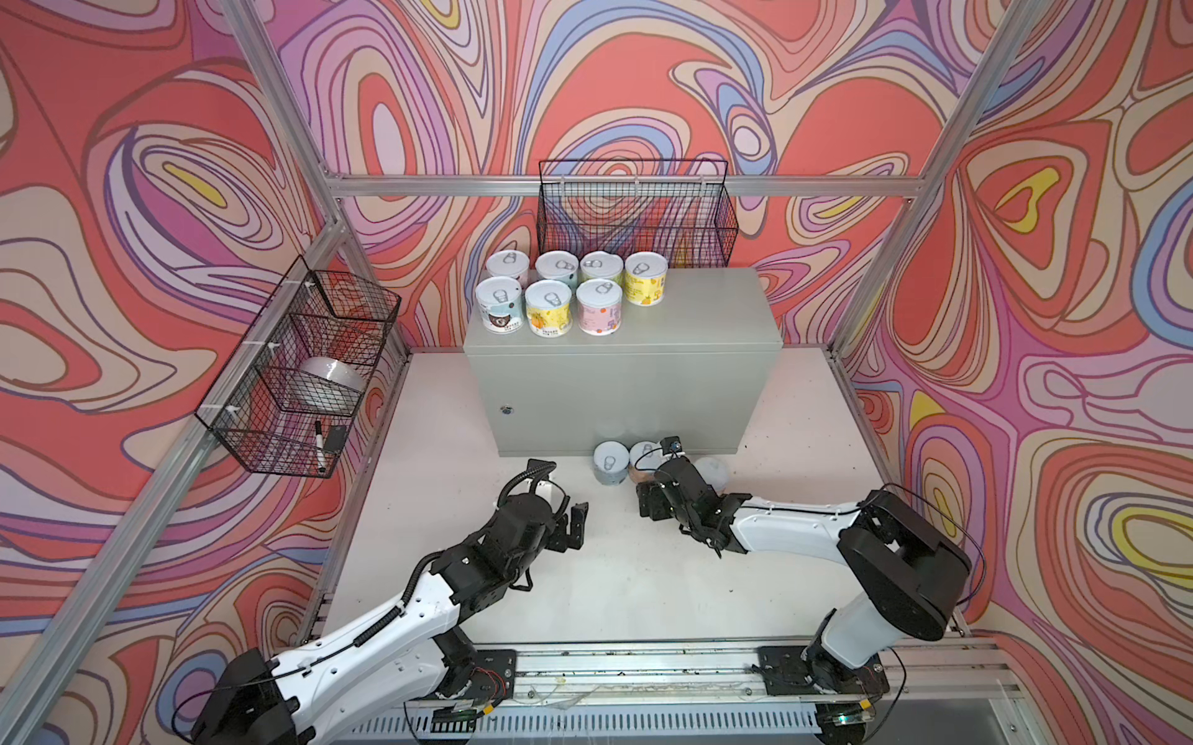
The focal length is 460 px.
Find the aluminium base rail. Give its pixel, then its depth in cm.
(737, 695), 73.5 cm
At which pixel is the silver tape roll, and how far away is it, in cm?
(327, 376), 74.7 cm
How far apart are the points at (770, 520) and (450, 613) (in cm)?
41.1
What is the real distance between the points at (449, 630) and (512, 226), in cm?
79.5
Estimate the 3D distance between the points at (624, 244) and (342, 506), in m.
0.853
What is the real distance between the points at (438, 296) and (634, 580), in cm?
80.9
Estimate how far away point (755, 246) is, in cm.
105.4
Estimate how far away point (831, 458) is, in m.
1.035
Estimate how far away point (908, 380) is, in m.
0.992
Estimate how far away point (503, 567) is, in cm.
59.4
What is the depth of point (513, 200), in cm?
96.7
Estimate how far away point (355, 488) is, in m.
1.018
